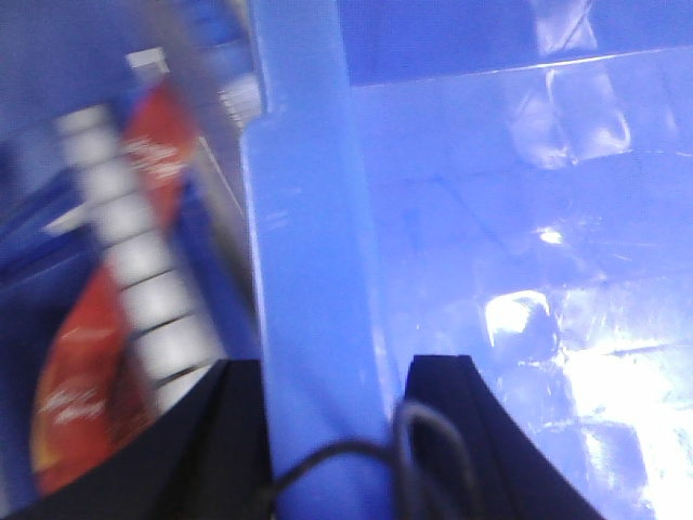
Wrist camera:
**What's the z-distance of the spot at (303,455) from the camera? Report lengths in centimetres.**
~8.4 centimetres

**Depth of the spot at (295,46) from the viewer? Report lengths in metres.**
~0.126 metres

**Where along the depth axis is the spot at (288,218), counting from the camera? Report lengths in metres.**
~0.103 metres

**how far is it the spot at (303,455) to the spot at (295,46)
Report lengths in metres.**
~0.090 metres

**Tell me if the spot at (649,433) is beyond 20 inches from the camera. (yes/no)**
No

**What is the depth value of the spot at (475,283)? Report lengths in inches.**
~10.5 inches

